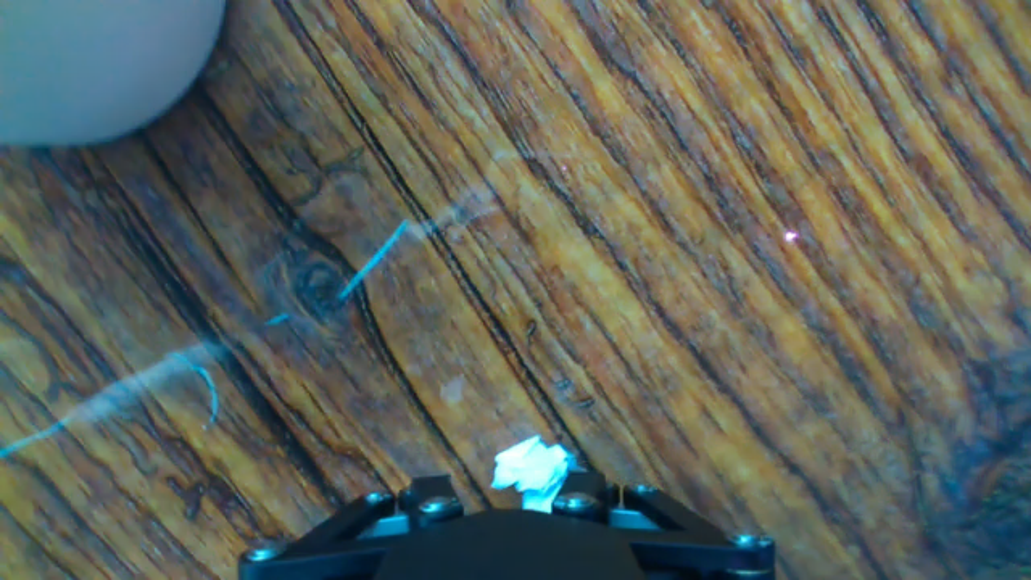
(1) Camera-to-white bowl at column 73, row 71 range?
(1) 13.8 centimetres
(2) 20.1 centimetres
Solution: (2) 20.1 centimetres
